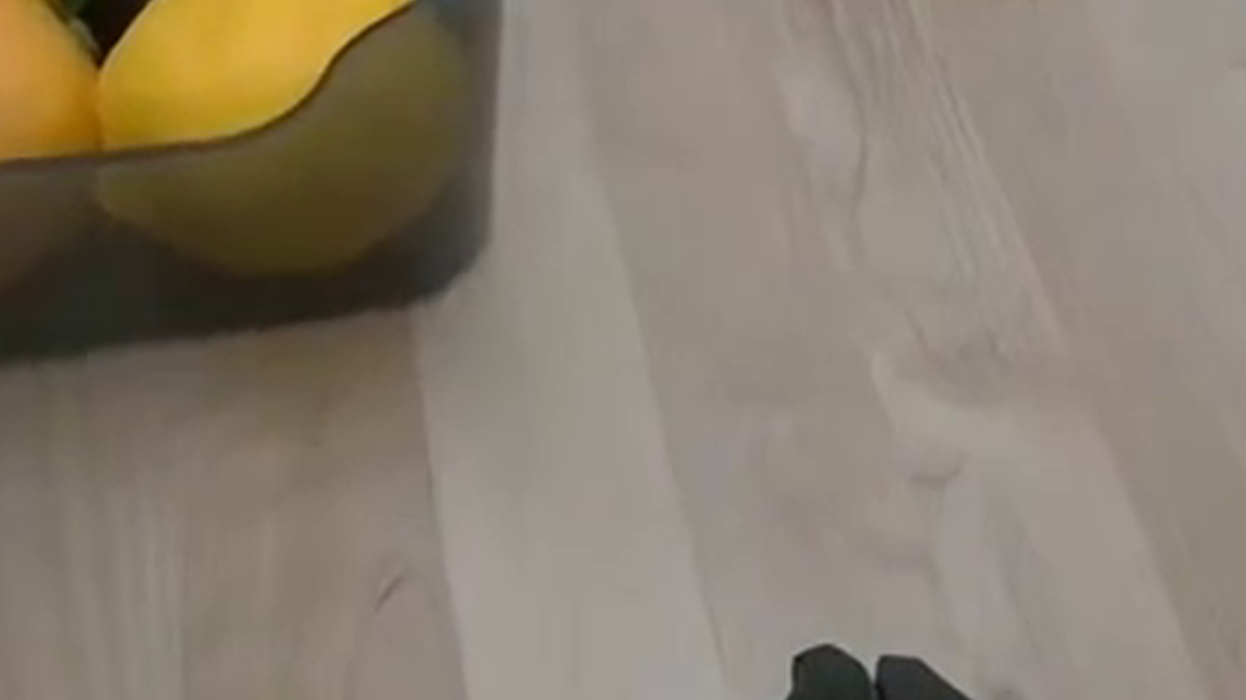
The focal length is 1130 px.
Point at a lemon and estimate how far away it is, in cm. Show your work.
Location: (274, 204)
Endpoints: (99, 110), (470, 110)
Size in the image = 470 - 99 = 371 px
True size ≈ 6.5 cm
Depth = focal length × true size / size in the image = 1130 × 6.5 / 371 = 19.8 cm
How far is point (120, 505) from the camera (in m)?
0.209
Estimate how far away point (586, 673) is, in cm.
20.8
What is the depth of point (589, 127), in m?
0.263
